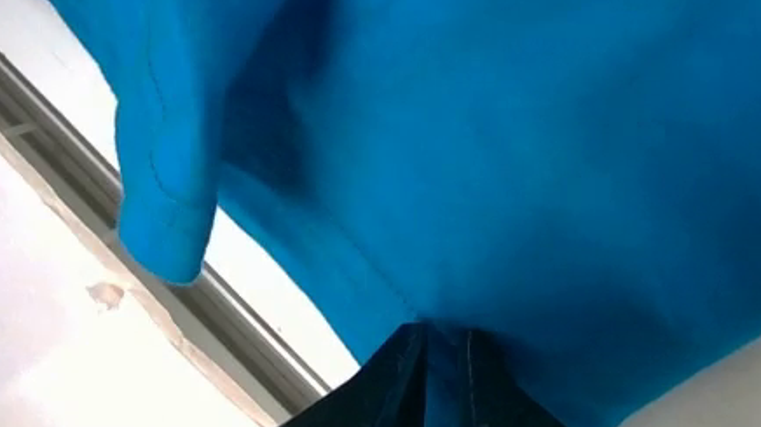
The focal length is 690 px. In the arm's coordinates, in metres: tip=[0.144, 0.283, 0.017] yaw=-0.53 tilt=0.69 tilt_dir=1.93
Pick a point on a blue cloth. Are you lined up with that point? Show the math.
Blue cloth: pixel (592, 103)
Where the gripper would land, going straight down: (444, 345)
Offset right in the image ≈ 0.029 m
Offset up in the image ≈ 0.057 m
Image right, in the arm's axes = (cos(yaw), sin(yaw)) = (cos(-0.53), sin(-0.53)) = (0.863, -0.506)
Image up, in the arm's axes = (-sin(yaw), cos(yaw)) = (0.506, 0.863)
Move = offset right × image right + offset up × image up = 0.029 × (0.863, -0.506) + 0.057 × (0.506, 0.863) = (0.054, 0.035) m
Goal = tip + move = (0.144, 0.283) + (0.054, 0.035) = (0.198, 0.318) m
Length of the move = √(0.054² + 0.035²) = 0.064 m
Lined up (within 0.02 m)? 0.064 ≥ 0.02, so no
